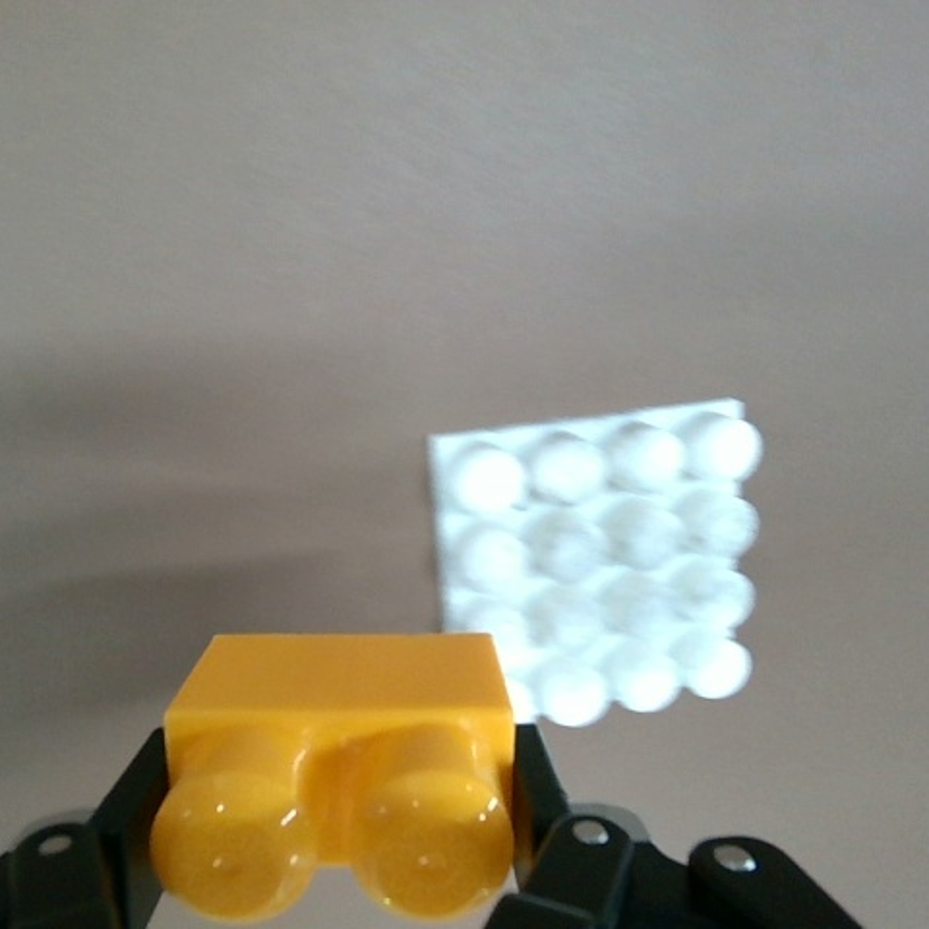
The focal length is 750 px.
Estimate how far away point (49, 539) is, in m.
0.273
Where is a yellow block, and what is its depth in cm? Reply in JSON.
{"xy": [322, 749], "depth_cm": 13.4}
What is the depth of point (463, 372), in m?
0.285
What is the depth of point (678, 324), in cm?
29.5
